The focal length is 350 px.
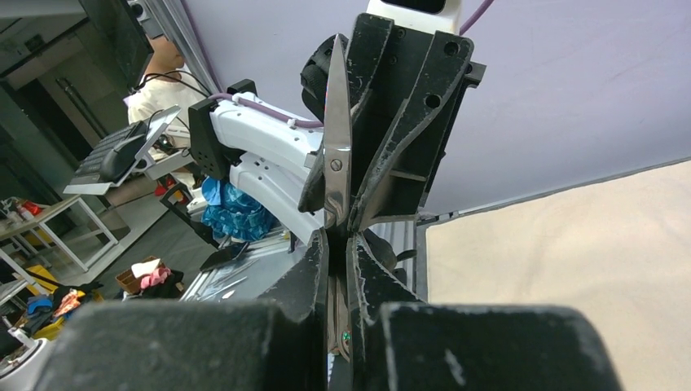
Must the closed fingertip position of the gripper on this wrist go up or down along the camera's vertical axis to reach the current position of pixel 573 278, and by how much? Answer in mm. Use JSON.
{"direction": "down", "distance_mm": 91}

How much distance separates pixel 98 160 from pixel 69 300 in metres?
2.678

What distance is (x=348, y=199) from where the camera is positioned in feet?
0.442

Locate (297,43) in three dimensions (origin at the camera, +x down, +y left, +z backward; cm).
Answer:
(-28.9, 8.6, -66.2)

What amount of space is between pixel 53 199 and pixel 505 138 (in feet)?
16.241

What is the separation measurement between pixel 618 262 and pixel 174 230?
13.673ft

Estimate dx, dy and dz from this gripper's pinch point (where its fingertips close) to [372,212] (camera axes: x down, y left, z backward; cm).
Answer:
(-0.9, -1.5, -1.7)

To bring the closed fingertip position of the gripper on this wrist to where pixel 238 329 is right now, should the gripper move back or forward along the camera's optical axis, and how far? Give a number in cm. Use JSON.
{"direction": "back", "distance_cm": 11.7}

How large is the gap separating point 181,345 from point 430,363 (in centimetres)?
2.2

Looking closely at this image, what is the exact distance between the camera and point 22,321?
8.317 ft

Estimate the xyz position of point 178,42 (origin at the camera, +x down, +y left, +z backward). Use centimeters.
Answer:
(-31.0, 33.3, -70.3)

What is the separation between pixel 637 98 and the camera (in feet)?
1.987

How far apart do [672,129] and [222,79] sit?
854 millimetres

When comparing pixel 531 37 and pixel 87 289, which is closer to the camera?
pixel 531 37

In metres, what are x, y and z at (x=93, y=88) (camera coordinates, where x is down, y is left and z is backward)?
(-1.260, 2.910, -4.056)

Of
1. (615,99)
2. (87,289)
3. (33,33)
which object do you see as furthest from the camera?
(33,33)

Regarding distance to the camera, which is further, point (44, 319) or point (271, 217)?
point (44, 319)

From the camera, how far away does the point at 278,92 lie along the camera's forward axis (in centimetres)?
71.9

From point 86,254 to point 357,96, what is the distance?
4905 millimetres

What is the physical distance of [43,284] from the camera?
9.797 feet

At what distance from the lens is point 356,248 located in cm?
11.7

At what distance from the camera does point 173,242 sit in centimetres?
363.1

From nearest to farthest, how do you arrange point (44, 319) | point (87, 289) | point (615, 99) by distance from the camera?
point (615, 99), point (44, 319), point (87, 289)

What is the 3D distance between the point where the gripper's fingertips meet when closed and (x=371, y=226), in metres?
0.633

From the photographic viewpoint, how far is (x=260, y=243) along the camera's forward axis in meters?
0.922

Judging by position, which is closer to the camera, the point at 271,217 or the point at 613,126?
the point at 613,126

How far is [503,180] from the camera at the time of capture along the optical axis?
0.726m
